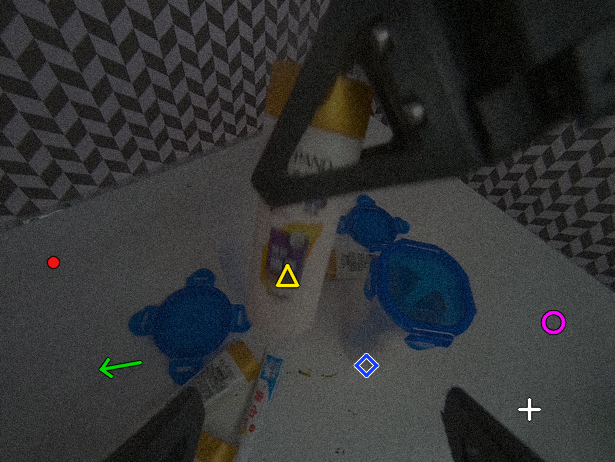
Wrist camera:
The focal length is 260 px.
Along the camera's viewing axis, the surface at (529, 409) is 29.3 centimeters out.
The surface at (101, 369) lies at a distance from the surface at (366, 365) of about 28.6 centimeters.
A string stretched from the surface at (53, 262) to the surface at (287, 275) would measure 37.0 centimeters.
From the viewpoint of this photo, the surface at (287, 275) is 12.8 centimeters away.
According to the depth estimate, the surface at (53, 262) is 32.9 centimeters from the camera.
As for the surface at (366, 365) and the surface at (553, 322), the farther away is the surface at (553, 322).
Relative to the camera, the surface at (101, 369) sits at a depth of 26.6 centimeters.
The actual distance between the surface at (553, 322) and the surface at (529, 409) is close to 14.6 centimeters.
